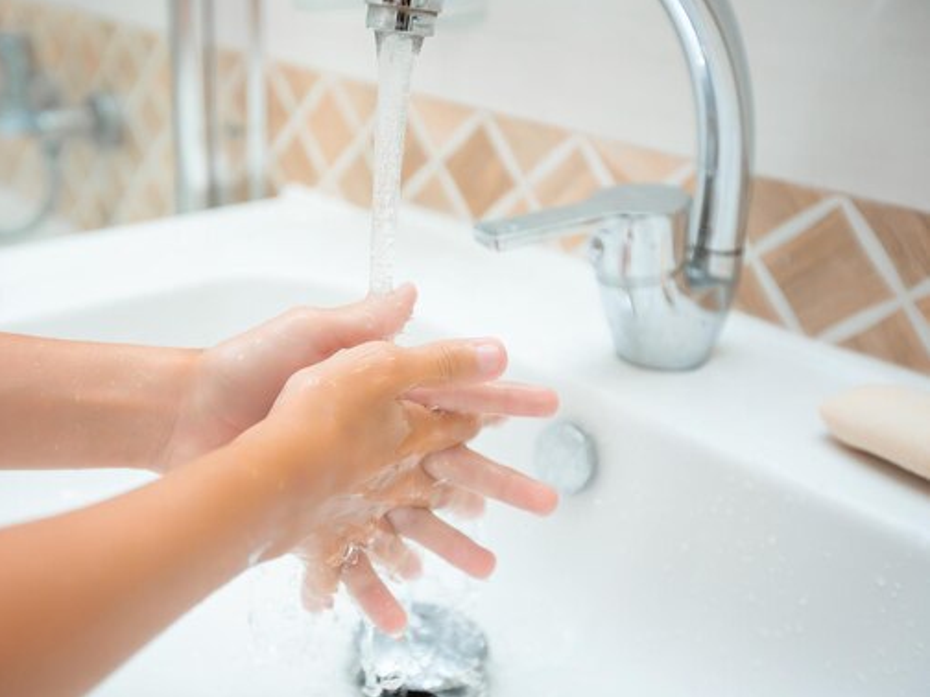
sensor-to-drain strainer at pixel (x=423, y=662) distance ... 67.5 cm.
